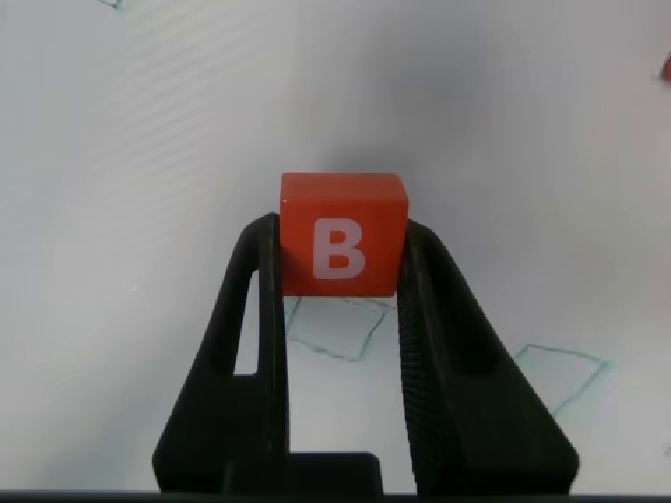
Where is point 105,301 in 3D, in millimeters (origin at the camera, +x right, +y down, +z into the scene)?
(-105, 23, 197)

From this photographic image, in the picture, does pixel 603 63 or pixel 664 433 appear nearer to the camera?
pixel 603 63

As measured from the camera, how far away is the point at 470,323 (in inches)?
3.55

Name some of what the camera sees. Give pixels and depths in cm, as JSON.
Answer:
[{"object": "white desk", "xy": [66, 208], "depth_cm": 17.5}]

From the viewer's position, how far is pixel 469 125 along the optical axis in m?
0.170

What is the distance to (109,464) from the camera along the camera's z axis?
24.8 centimetres

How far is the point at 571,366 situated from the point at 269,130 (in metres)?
0.183

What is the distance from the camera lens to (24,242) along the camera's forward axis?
0.596ft

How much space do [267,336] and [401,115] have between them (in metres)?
0.110

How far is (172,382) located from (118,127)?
127mm

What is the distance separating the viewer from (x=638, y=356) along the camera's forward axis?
22.8cm

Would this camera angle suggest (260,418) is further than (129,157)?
No

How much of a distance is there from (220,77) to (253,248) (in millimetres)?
80

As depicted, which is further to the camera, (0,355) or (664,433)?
(664,433)

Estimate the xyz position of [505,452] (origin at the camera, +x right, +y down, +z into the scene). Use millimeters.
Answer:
(24, 29, 66)

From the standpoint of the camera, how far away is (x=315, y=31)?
151mm

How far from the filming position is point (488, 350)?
0.084m

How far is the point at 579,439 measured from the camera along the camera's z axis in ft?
0.836
